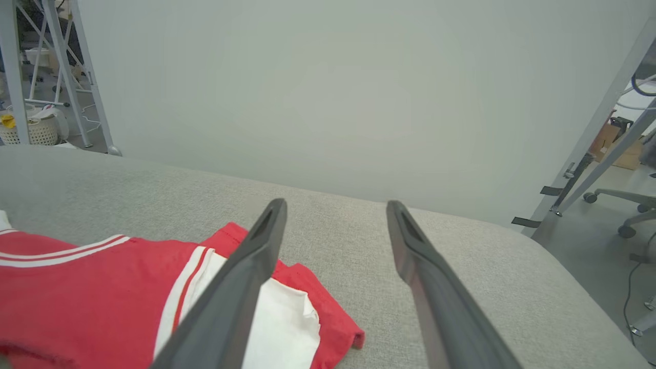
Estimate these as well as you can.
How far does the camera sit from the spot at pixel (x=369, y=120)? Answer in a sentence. The spot at pixel (x=369, y=120) has a depth from the camera of 52.8 centimetres.
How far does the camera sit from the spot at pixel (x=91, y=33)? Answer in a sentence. The spot at pixel (x=91, y=33) has a depth from the camera of 56.8 centimetres.
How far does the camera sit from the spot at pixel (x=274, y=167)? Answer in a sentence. The spot at pixel (x=274, y=167) has a depth from the camera of 63.0 centimetres.
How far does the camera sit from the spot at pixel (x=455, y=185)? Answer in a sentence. The spot at pixel (x=455, y=185) has a depth from the camera of 55.4 centimetres.
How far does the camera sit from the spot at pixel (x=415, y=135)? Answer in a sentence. The spot at pixel (x=415, y=135) has a depth from the camera of 52.3 centimetres.
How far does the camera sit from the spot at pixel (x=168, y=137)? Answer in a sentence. The spot at pixel (x=168, y=137) has a depth from the camera of 65.8 centimetres.
